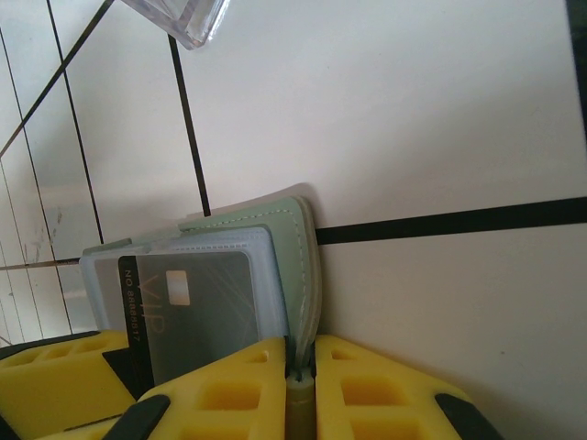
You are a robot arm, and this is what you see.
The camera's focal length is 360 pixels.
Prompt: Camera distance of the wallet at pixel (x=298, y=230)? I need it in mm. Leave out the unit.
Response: 87

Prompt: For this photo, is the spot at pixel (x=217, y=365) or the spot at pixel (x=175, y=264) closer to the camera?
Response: spot at pixel (x=217, y=365)

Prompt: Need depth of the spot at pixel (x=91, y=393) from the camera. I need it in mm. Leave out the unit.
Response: 122

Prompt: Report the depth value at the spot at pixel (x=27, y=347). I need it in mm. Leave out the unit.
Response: 136

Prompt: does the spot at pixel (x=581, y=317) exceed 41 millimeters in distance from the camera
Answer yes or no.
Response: Yes.

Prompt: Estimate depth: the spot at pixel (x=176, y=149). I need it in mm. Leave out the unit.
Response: 125

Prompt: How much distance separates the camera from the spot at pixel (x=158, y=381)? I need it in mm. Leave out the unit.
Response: 130

